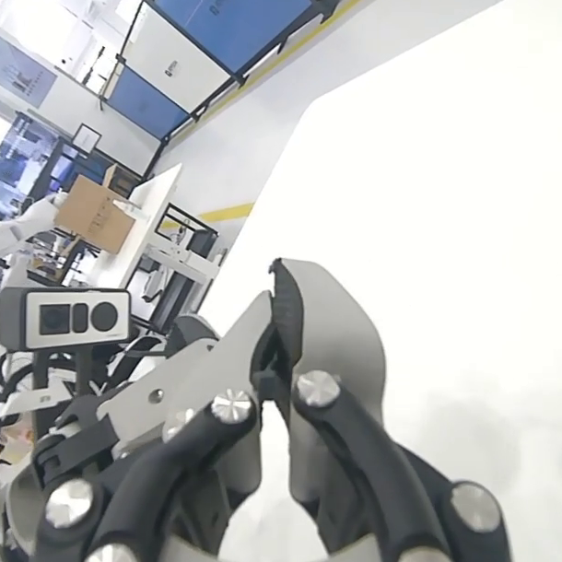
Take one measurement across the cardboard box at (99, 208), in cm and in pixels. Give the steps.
Actual size ≈ 22.4 cm
Opposite edges: (84, 239), (110, 190)
Apparent size = √((110 − 84)² + (239 − 190)²) = 55 px
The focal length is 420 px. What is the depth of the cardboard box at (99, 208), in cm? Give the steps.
Depth = focal length × actual size / apparent size = 420 × 22.4 / 55 = 171.1 cm
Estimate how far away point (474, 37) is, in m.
0.427
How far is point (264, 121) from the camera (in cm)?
281.8
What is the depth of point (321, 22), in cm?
276.4
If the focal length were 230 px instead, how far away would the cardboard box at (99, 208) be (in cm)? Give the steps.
Depth = focal length × actual size / apparent size = 230 × 22.4 / 55 = 93.7 cm
